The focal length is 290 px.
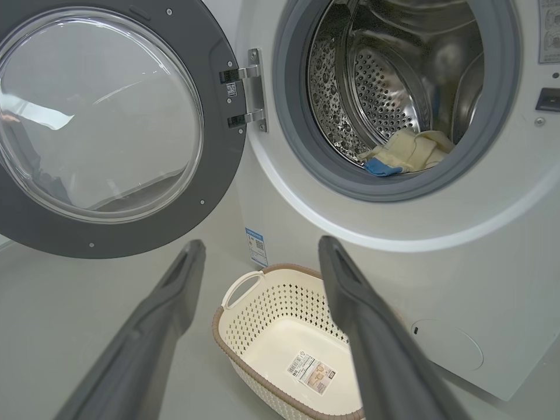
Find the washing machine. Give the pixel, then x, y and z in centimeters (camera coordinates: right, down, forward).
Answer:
(503,263), at (26.9, 6.5, 35.8)

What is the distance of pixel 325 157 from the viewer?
0.52 metres

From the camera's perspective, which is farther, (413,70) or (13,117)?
(413,70)

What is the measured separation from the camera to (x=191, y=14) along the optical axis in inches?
15.66

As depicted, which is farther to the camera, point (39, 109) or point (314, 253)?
point (314, 253)

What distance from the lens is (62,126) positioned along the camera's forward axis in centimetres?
36.2

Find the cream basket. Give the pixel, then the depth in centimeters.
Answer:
(269, 297), 61.3 centimeters

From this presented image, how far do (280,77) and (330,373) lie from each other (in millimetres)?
534

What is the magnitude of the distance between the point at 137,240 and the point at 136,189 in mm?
105

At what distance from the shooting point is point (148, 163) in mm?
445

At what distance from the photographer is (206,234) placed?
98.2 cm

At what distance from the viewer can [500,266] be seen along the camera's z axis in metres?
0.36

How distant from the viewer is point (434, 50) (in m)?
0.63

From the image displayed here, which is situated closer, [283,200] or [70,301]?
[283,200]

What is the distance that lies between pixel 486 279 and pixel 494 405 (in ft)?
0.87

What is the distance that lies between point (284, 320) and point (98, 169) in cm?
47.5

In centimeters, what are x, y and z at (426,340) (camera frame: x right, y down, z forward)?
(24.7, 22.3, 50.2)

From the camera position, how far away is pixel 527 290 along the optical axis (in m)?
0.35

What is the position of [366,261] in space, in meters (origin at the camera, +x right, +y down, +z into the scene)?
(0.148, 0.090, 0.511)
